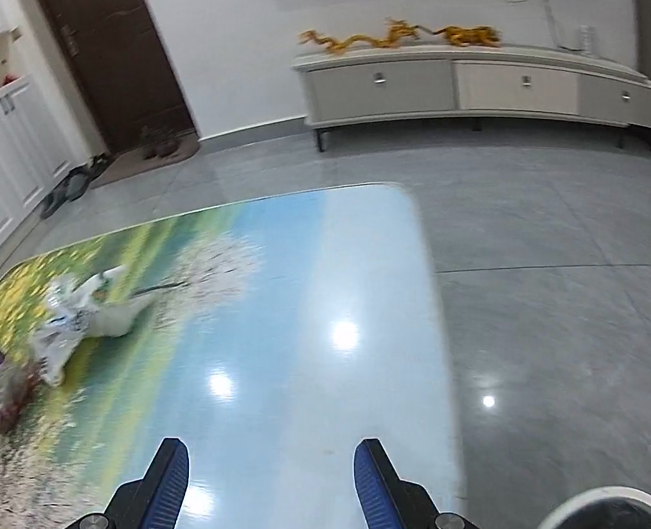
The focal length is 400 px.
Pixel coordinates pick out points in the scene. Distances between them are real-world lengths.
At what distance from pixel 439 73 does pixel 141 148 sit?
2.04 metres

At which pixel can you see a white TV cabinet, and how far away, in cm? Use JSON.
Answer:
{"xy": [470, 90], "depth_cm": 149.9}

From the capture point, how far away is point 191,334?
280 mm

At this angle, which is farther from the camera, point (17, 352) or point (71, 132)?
point (71, 132)

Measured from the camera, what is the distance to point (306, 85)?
1519mm

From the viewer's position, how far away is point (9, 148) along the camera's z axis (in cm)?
179.3

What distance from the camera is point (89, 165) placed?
94.52 inches

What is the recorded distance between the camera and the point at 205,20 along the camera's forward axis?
1.58 meters

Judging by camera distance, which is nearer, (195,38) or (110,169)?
(195,38)

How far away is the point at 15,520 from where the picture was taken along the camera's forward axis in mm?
167

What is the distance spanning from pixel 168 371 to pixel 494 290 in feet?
2.74

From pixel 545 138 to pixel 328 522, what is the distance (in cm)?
194.3

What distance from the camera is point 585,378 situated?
673mm

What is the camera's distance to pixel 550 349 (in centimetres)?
74.6

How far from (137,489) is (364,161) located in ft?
5.19

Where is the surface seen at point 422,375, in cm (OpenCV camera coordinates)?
(5.7, 6.2, 21.9)

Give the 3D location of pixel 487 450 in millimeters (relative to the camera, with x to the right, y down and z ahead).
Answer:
(296, 307, 599)

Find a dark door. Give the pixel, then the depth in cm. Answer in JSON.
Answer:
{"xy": [103, 29], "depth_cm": 203.7}
